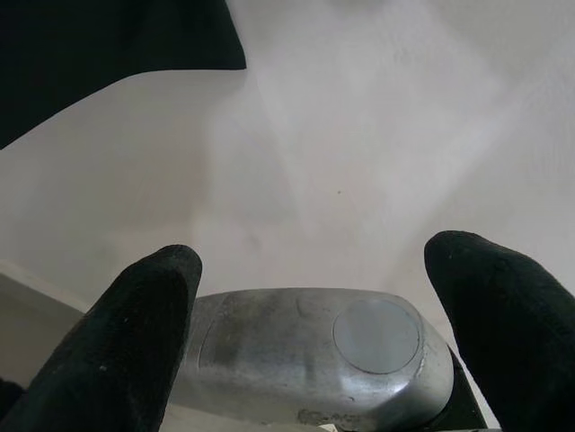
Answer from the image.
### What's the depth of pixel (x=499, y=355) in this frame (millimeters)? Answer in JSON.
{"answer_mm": 73}

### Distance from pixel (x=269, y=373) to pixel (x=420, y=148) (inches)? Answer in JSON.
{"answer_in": 9.8}

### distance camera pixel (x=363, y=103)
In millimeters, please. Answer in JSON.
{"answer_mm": 320}

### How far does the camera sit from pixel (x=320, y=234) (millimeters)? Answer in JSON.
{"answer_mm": 442}

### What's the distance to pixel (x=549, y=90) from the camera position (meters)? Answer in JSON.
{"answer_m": 0.295}

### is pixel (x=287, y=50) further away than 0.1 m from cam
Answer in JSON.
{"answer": true}

